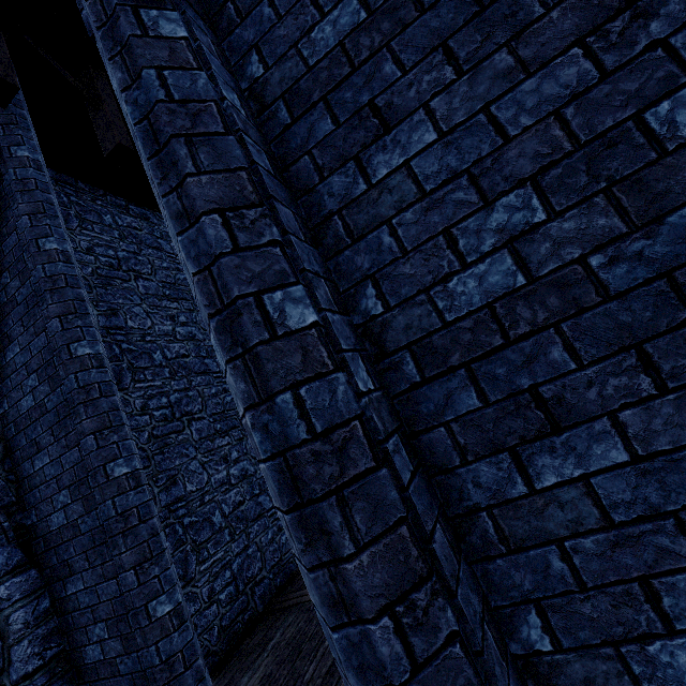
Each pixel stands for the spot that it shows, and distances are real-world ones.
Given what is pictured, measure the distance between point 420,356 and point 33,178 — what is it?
5901 mm

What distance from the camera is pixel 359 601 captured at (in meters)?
1.06

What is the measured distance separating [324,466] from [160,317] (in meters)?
7.89

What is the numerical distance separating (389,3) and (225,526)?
7.72 meters

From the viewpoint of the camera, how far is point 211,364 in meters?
8.52

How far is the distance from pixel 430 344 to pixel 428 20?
146 cm

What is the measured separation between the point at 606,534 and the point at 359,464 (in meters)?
0.97

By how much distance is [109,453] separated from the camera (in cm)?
386

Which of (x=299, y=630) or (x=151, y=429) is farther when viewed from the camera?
(x=151, y=429)

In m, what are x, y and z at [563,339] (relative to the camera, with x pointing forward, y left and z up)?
(1.33, -0.85, 0.01)

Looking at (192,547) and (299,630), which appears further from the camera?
(192,547)

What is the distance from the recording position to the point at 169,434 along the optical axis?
21.8ft

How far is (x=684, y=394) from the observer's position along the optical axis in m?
1.19

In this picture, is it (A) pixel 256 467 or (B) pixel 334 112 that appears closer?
(B) pixel 334 112

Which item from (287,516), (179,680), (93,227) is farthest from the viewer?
(93,227)

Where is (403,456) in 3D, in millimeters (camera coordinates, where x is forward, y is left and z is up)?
(1380, -244, -455)

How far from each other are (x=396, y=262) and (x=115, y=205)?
365 inches

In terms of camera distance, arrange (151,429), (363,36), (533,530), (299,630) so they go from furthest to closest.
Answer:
1. (151,429)
2. (299,630)
3. (363,36)
4. (533,530)

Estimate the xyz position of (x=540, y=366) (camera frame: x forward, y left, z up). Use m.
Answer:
(1.36, -0.78, -0.09)

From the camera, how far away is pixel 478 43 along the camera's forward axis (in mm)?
1465

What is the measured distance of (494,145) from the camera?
143 centimetres

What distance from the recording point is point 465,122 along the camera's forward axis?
1.48 m

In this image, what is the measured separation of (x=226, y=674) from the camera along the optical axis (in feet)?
16.8
